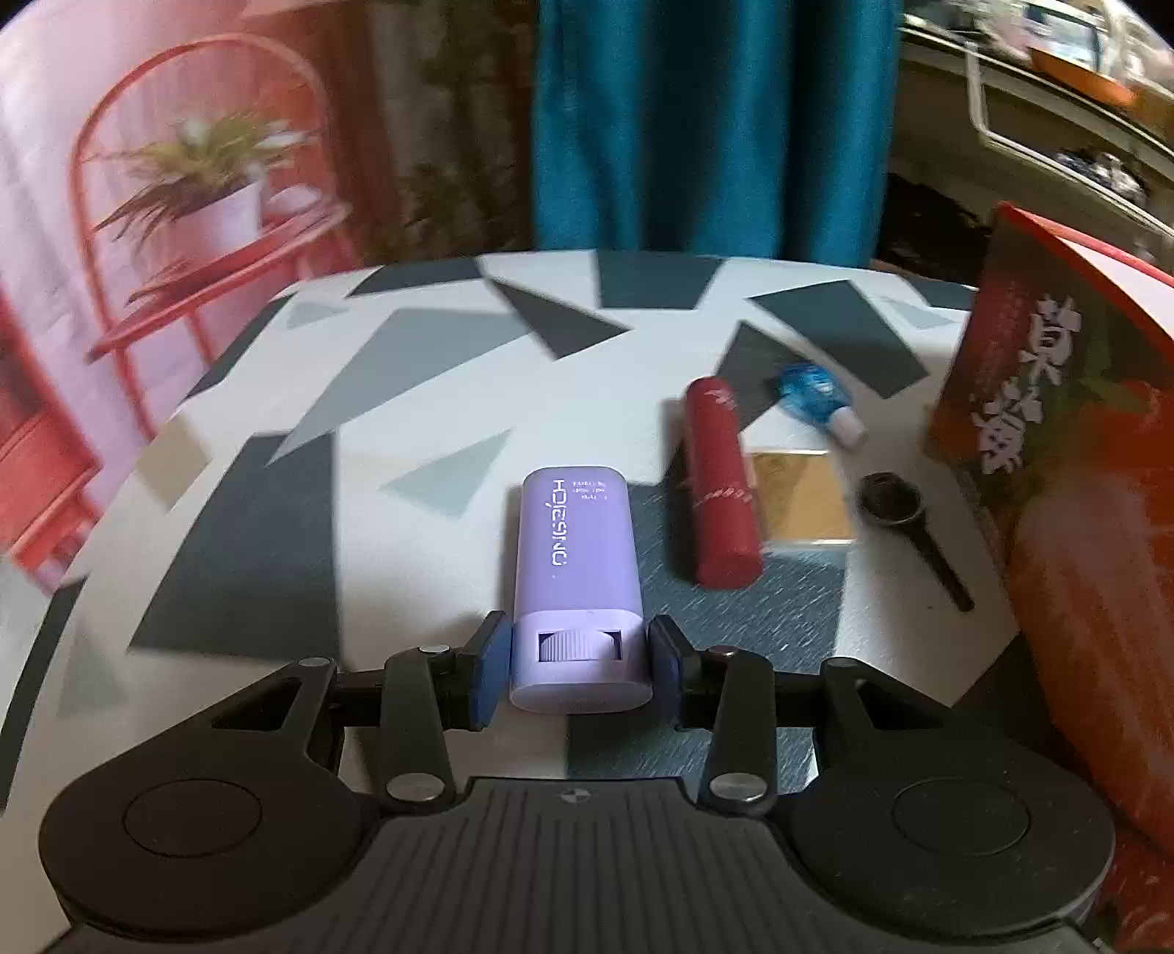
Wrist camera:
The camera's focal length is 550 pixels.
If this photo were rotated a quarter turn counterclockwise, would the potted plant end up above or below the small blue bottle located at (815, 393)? Below
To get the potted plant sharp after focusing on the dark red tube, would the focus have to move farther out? Yes
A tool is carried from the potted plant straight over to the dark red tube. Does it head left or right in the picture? Right
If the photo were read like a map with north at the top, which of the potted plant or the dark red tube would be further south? The dark red tube
